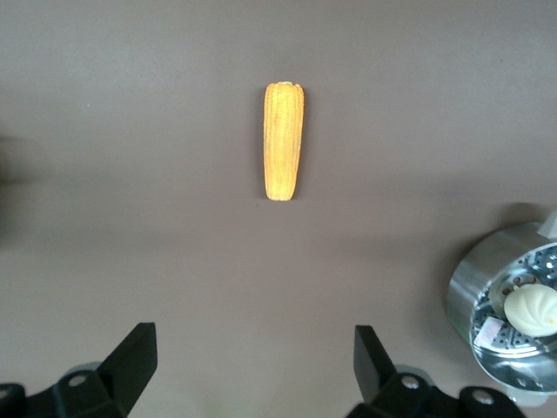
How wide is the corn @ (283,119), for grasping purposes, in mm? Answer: It's about 49 millimeters across.
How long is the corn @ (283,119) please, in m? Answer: I'd put the corn @ (283,119) at 0.153 meters.
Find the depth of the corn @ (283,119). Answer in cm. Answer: I'd estimate 42.2 centimeters.
